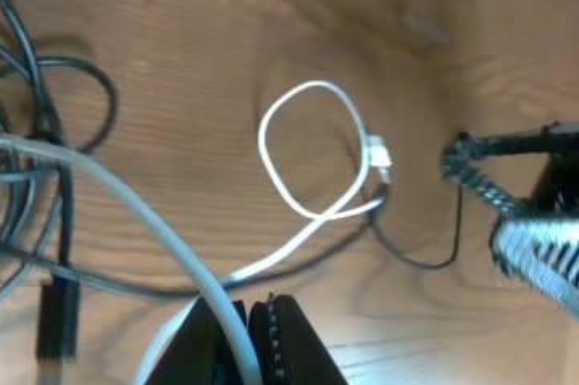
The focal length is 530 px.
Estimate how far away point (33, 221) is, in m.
0.264
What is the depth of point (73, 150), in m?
0.276
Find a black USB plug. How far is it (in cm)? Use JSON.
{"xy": [58, 292], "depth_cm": 27.4}
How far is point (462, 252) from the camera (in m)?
0.578
